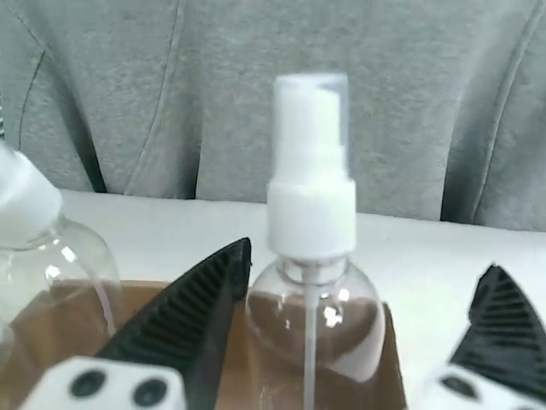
Prompt: For this image, determine the depth of the spot at pixel <351, 21>. (in inches) A rough figure will do. Leave out the unit.
Response: 10

Prompt: From this vantage point, how far off is the spot at pixel <473, 230>? (in inches) A rough figure will do. Leave out the unit.
Response: 13

Prompt: Looking at this photo, what's the depth of the spot at pixel <498, 138>? (in inches) A rough figure will do. Leave out the unit.
Response: 12

Prompt: Estimate the distance from the camera to the spot at pixel <227, 213>. (in inches) A rough figure will do. Leave out the unit.
Response: 14

Prompt: is the spot at pixel <461, 90> closer than 20 inches to the camera
Yes or no?
Response: yes

Prompt: Need depth of the spot at pixel <392, 99> from the camera. (in inches) A rough figure will do. Leave out the unit.
Response: 11

